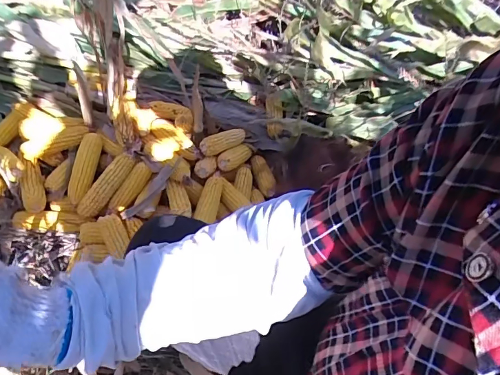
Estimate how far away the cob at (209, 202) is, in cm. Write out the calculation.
Endpoints: (217, 174), (204, 222)
Physical size ≈ 12.1 cm
Size in pixels = √((217 − 204)² + (222 − 174)²) = 50 px
Focal length ≈ 400 px
Distance from the camera = focal length × physical size / size in pixels = 400 × 12.1 / 50 = 96.8 cm
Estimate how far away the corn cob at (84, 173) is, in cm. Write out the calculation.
Endpoints: (95, 132), (74, 206)
Physical size ≈ 18.8 cm
Size in pixels = √((95 − 74)² + (206 − 132)²) = 77 px
Distance from the camera = focal length × physical size / size in pixels = 400 × 18.8 / 77 = 97.7 cm
